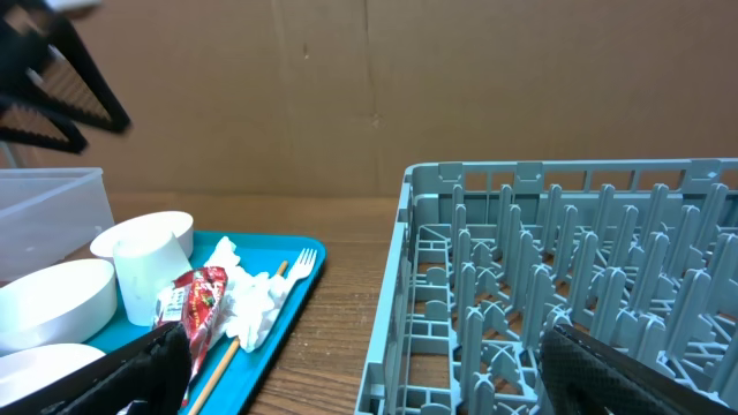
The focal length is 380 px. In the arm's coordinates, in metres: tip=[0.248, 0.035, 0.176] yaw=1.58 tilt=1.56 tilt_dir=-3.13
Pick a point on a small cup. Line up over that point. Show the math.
Small cup: at (150, 258)
Where the gripper would land: below the picture
Error right in the picture ≈ -0.222 m
Error up in the picture ≈ 0.237 m
Picture right, in the arm's axes = (cos(yaw), sin(yaw)) = (cos(1.58), sin(1.58)) = (-0.009, 1.000)
Picture up, in the arm's axes = (-sin(yaw), cos(yaw)) = (-1.000, -0.009)
Move = error right * picture right + error up * picture up = -0.222 * (-0.009, 1.000) + 0.237 * (-1.000, -0.009) = (-0.235, -0.224) m
Goal = tip + move = (0.248, 0.035) + (-0.235, -0.224) = (0.013, -0.189) m
Length of the move = sqrt((-0.235)^2 + (-0.224)^2) = 0.325 m
Lined up before the move (within 0.02 m)? 0.325 >= 0.02, so no
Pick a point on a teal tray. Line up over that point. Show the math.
Teal tray: at (265, 249)
Where the gripper would land: below the picture
Error right in the picture ≈ -0.150 m
Error up in the picture ≈ 0.358 m
Picture right, in the arm's axes = (cos(yaw), sin(yaw)) = (cos(1.58), sin(1.58)) = (-0.009, 1.000)
Picture up, in the arm's axes = (-sin(yaw), cos(yaw)) = (-1.000, -0.009)
Move = error right * picture right + error up * picture up = -0.150 * (-0.009, 1.000) + 0.358 * (-1.000, -0.009) = (-0.357, -0.153) m
Goal = tip + move = (0.248, 0.035) + (-0.357, -0.153) = (-0.109, -0.118) m
Length of the move = sqrt((-0.357)^2 + (-0.153)^2) = 0.388 m
Lined up before the move (within 0.02 m)? 0.388 >= 0.02, so no
